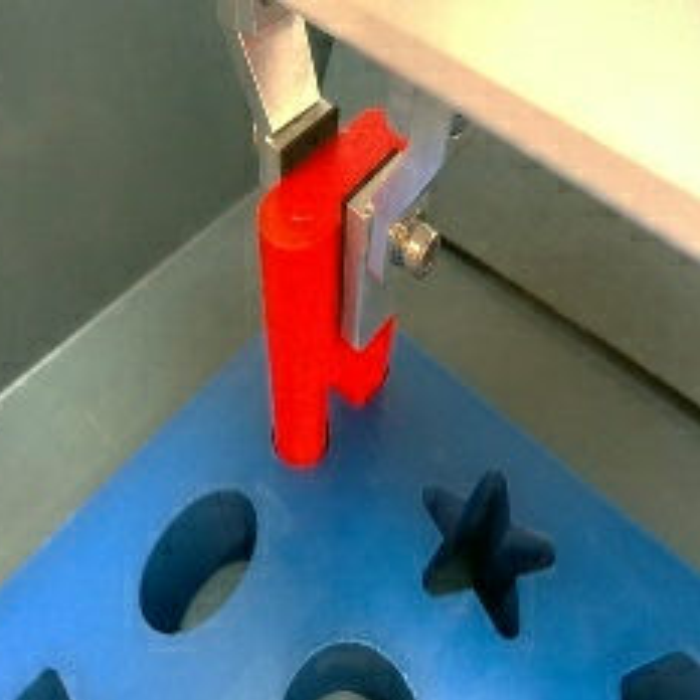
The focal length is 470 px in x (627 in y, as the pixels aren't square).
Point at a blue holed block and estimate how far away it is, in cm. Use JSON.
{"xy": [89, 641], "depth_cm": 15.1}
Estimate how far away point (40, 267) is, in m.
0.265
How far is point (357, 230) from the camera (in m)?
0.117
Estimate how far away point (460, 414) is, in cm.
18.7
